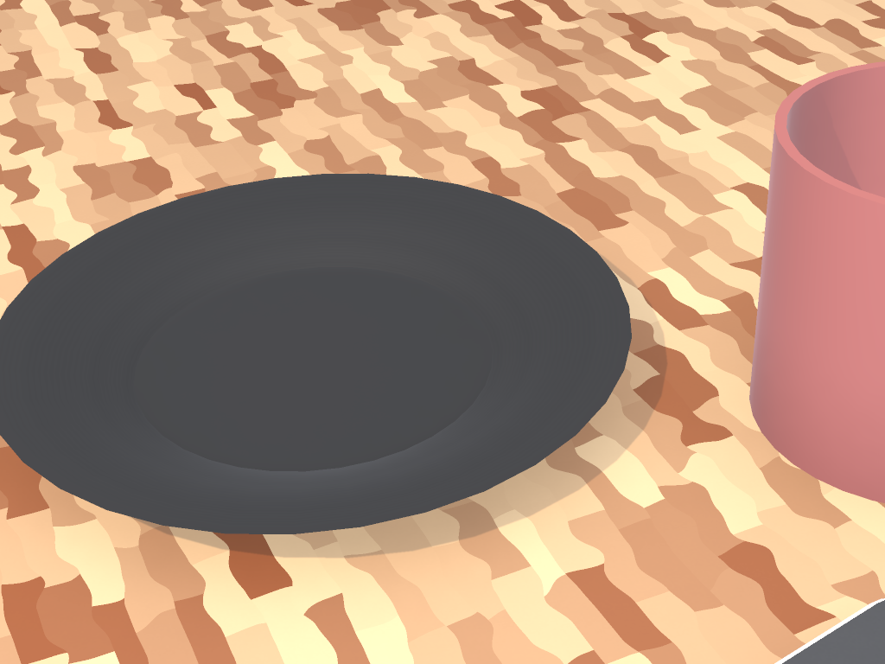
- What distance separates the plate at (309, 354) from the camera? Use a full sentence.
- The plate at (309, 354) appears at a camera distance of 44.3 cm.
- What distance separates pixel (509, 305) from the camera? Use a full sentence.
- Pixel (509, 305) appears at a camera distance of 45.4 cm.
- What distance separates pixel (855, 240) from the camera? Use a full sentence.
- Pixel (855, 240) appears at a camera distance of 35.1 cm.
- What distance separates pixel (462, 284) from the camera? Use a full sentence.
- Pixel (462, 284) appears at a camera distance of 46.9 cm.
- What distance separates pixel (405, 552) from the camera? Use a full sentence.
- Pixel (405, 552) appears at a camera distance of 37.5 cm.
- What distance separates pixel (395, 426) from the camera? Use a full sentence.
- Pixel (395, 426) appears at a camera distance of 41.2 cm.
